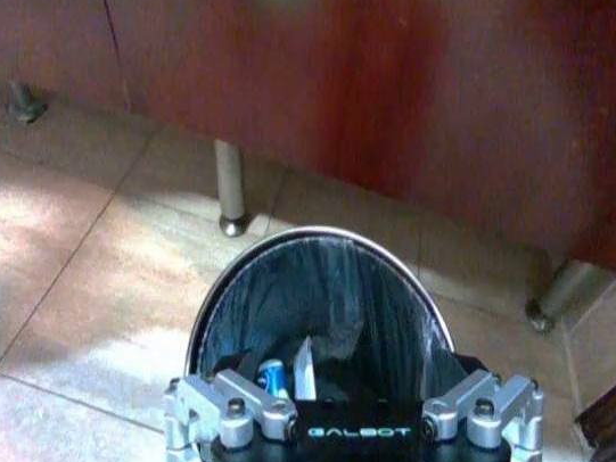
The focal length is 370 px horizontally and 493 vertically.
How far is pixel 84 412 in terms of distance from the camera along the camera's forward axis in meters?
0.530

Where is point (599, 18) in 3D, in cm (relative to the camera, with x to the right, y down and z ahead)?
(28.6, -15.6, 34.7)

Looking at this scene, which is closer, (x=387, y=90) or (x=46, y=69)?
(x=387, y=90)

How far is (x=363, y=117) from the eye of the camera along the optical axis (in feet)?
1.560

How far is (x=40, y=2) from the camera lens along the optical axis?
1.639 feet

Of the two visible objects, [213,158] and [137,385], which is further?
[213,158]

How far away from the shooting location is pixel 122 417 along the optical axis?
53.2cm

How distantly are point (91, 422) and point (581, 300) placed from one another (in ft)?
2.594

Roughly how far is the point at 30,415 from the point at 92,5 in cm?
42.1

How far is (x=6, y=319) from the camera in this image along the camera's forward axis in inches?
23.25

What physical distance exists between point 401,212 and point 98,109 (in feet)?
2.297

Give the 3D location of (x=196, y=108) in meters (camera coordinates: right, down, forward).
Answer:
(-0.157, -0.130, 0.534)

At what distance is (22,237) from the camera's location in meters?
0.670

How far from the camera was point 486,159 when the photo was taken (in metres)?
0.461

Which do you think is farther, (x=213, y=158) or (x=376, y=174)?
(x=213, y=158)

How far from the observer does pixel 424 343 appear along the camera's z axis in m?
0.345

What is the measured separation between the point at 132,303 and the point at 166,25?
0.340 m
